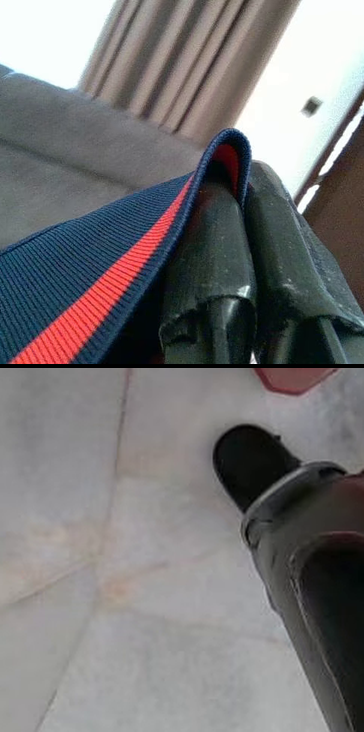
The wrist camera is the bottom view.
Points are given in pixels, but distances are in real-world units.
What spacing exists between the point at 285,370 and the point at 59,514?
0.888 feet

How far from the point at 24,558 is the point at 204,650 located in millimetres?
218

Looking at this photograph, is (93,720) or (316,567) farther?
(93,720)

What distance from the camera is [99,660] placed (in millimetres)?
678

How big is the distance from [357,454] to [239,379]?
13.7 centimetres

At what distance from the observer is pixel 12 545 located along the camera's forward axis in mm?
654

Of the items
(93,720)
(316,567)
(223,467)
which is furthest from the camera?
(93,720)

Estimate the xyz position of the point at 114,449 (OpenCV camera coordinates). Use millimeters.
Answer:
(-70, -104, 631)

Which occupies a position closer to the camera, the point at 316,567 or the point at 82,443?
the point at 316,567

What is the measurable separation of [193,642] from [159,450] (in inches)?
8.18

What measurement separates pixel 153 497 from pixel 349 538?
1.777ft

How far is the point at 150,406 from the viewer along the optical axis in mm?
622

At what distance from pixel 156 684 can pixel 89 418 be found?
298 millimetres

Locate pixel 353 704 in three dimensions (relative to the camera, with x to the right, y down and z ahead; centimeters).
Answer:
(2.4, 2.2, 9.5)

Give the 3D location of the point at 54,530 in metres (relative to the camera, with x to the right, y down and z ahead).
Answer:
(-0.137, -0.021, 0.649)

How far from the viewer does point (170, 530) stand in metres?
0.65

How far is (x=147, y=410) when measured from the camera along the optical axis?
24.52 inches

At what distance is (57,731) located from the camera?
695 millimetres

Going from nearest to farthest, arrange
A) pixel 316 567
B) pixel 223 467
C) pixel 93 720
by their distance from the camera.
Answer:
pixel 316 567
pixel 223 467
pixel 93 720

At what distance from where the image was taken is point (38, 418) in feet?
2.05

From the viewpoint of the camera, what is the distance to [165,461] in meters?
0.63

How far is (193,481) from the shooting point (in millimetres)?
638

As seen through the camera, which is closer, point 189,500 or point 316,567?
point 316,567
